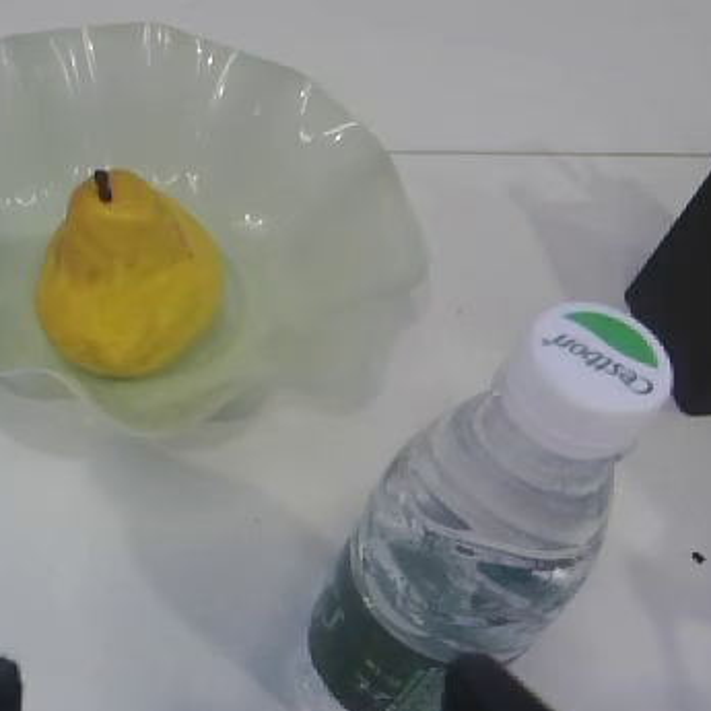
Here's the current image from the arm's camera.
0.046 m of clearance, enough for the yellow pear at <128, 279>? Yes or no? No.
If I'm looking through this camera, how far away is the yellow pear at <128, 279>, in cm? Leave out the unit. 36.1
